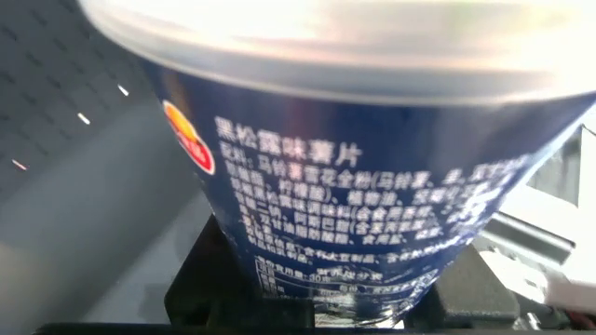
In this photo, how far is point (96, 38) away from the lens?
1.004 feet

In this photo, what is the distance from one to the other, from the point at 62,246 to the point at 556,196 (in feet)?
1.92

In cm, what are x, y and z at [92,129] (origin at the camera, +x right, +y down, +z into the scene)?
(-22.2, -4.6, 32.9)

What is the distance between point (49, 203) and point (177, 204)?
115mm

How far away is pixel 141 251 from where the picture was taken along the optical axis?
25.5 cm

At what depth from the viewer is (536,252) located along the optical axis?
0.40 metres

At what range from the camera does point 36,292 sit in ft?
0.78

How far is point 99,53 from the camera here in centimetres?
31.4

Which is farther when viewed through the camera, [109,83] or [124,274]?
[109,83]

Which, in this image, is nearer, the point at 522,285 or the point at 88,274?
the point at 88,274

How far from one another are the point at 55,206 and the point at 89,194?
1.15 inches

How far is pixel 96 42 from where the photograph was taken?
0.31 m

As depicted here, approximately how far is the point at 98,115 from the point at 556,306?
1.829 ft

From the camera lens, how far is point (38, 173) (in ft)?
0.97

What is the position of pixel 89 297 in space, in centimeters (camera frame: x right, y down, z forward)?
(-16.0, 9.6, 23.4)

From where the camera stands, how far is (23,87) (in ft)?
0.88
